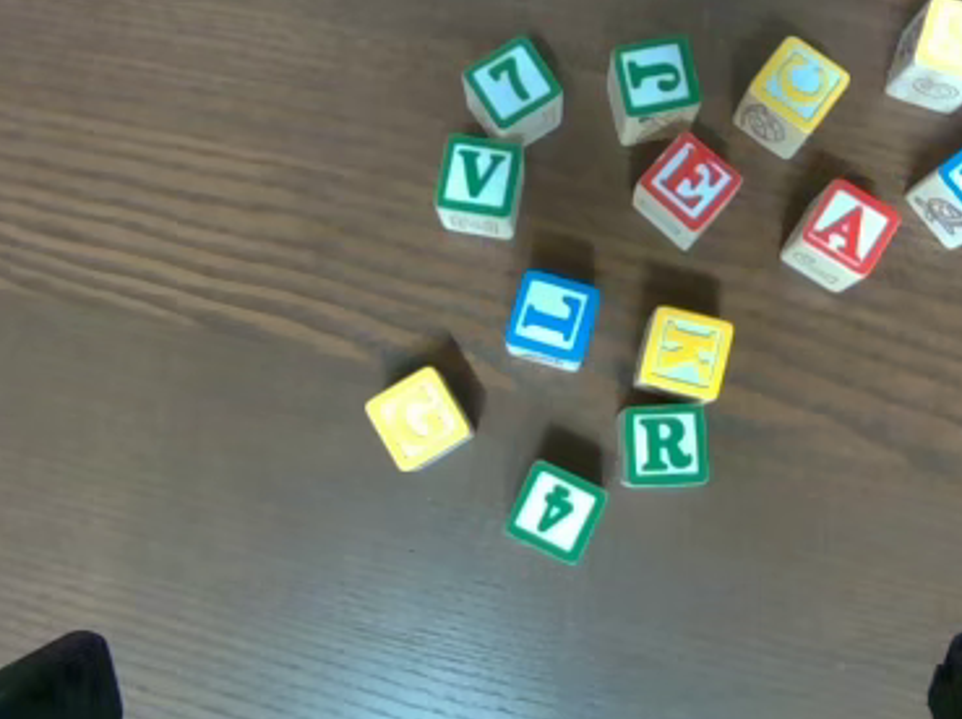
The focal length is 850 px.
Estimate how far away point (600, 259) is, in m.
0.354
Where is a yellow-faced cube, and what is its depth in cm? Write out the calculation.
Position in the image: (421, 423)
Edges: (396, 384), (439, 455)
Span in the image = sqrt((439 - 396)^2 + (455 - 384)^2) = 83 px
True span: about 3.1 cm
Depth = focal length * true span / span in the image = 850 * 3.1 / 83 = 31.7 cm
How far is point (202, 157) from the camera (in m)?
0.364
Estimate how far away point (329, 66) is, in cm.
36.6
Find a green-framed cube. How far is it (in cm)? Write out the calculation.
Position in the image: (553, 522)
Edges: (520, 493), (594, 530)
Span in the image = sqrt((594 - 520)^2 + (530 - 493)^2) = 83 px
True span: about 3.1 cm
Depth = focal length * true span / span in the image = 850 * 3.1 / 83 = 31.7 cm
